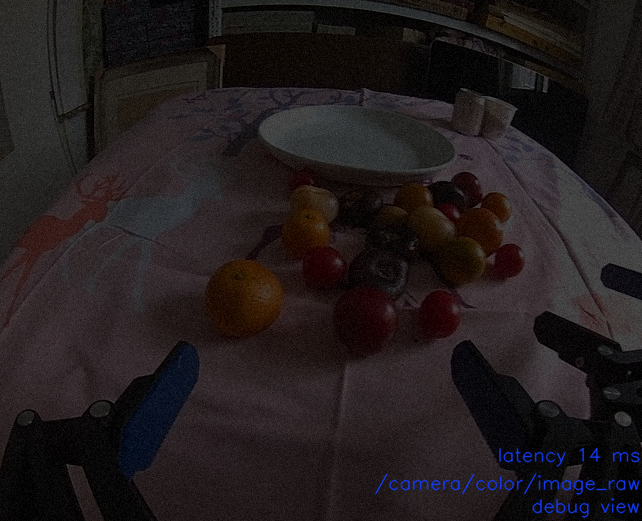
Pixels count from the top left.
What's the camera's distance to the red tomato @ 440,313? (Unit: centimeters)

Looks like 17.8 cm.

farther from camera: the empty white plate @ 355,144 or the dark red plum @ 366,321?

It would be the empty white plate.

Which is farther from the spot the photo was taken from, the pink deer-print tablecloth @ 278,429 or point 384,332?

Point 384,332 is the more distant one.

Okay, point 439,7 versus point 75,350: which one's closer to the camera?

Point 75,350 is closest.

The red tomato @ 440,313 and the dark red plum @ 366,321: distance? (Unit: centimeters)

Estimated: 5.2 cm.

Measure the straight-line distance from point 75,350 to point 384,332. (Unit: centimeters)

19.8 cm

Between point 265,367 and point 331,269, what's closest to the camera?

It's point 265,367.

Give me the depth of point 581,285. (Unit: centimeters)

It's about 23.0 cm away.

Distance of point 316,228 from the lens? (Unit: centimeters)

The depth is 22.1 cm.

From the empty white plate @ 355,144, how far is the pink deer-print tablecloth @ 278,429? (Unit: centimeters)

About 37.1 cm.

